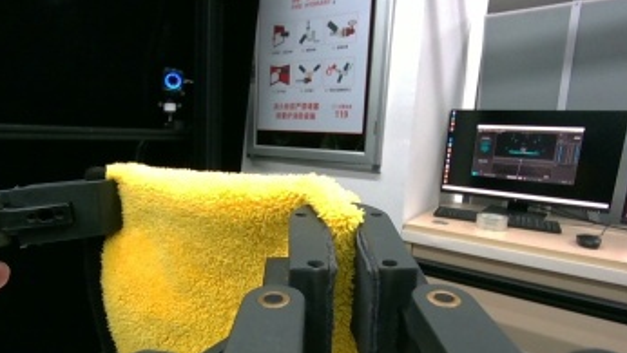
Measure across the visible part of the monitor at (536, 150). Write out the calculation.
Actual size ≈ 35.2 cm
Opposite edges: (536, 111), (536, 203)
Size in pixels = 203 − 111 = 92 px
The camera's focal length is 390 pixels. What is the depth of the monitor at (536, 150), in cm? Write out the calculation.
Depth = focal length × actual size ÷ size in pixels = 390 × 35.2 ÷ 92 = 149.2 cm
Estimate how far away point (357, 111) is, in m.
1.441
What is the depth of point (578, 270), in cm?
110.2
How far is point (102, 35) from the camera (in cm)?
126.5
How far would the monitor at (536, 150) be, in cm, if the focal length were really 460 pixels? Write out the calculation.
Depth = focal length × actual size ÷ size in pixels = 460 × 35.2 ÷ 92 = 176.0 cm
